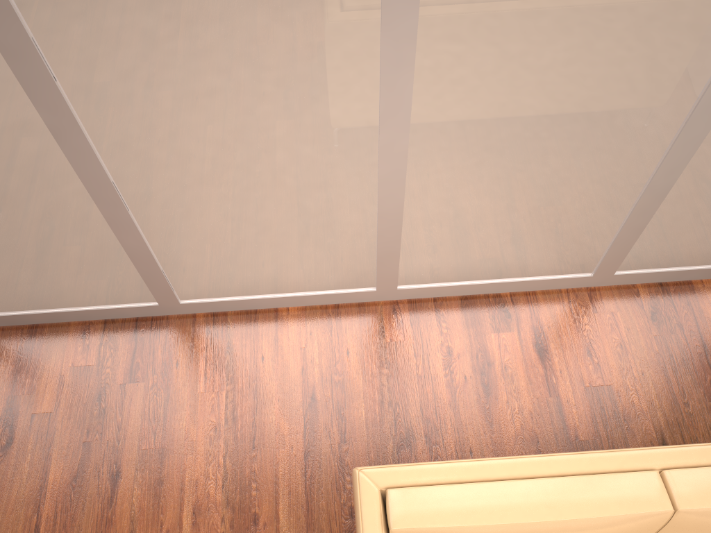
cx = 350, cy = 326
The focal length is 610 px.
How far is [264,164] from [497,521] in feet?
4.44

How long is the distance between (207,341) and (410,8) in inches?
71.0

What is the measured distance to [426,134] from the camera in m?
2.01

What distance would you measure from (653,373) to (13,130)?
2.69 metres

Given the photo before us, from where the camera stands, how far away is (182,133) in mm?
1940

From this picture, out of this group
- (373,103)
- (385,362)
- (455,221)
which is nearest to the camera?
(373,103)

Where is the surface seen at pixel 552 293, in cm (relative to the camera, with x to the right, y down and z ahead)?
(98, -16, 298)

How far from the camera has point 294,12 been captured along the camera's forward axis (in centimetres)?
159

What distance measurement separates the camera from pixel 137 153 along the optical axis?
6.57ft

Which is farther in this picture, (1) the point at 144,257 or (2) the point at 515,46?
(1) the point at 144,257

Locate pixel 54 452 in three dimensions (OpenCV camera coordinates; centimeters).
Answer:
(-130, 55, 269)

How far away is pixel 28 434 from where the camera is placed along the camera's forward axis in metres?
2.73

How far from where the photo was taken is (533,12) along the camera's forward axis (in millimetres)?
1636

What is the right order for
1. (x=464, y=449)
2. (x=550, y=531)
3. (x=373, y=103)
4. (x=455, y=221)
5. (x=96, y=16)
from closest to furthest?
(x=96, y=16)
(x=550, y=531)
(x=373, y=103)
(x=455, y=221)
(x=464, y=449)

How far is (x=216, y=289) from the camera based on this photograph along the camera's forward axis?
9.13 feet

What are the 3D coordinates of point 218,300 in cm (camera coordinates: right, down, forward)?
(-62, -12, 287)

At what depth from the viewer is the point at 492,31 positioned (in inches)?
66.1

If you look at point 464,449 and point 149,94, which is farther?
point 464,449

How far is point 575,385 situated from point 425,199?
1.14 metres

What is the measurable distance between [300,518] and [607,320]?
1687mm

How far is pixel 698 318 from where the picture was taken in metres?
2.90

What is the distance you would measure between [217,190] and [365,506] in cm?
121

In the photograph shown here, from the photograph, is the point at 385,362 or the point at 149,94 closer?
the point at 149,94
